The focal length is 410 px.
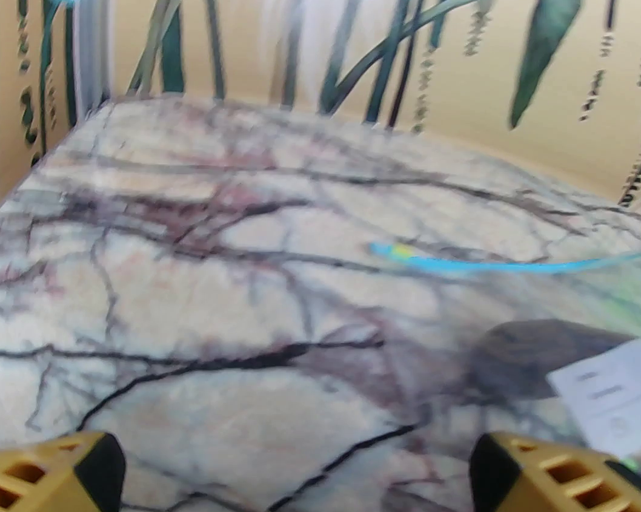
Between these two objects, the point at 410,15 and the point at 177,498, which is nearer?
the point at 177,498

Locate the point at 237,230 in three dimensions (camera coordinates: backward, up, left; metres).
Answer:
(-0.251, 0.016, 0.052)

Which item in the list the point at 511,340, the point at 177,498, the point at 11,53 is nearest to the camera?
the point at 177,498

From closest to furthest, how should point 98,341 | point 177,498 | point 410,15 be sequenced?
point 177,498 → point 98,341 → point 410,15

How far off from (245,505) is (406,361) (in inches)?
4.29

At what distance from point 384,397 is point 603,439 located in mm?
107

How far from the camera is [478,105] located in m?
0.44

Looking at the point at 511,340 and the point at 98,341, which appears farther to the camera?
the point at 511,340

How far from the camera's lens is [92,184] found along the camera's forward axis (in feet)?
0.85

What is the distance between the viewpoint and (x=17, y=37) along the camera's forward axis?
0.817 feet

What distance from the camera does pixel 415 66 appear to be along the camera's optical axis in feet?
1.35

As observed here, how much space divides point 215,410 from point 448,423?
0.11 meters

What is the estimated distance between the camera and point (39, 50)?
0.29 m

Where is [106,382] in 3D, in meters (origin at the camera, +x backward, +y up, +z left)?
(-0.157, -0.057, 0.096)

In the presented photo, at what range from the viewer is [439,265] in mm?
265

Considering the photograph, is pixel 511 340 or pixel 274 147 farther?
pixel 274 147

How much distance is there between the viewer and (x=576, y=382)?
0.425 ft

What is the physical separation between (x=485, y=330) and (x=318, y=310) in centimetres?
10.4

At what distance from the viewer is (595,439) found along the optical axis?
0.346 feet

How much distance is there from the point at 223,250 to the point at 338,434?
0.13 meters

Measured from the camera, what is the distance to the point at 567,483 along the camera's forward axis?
0.06 metres

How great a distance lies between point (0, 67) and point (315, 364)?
0.37 m

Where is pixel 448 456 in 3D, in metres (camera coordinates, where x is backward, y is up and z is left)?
(-0.163, -0.092, -0.061)
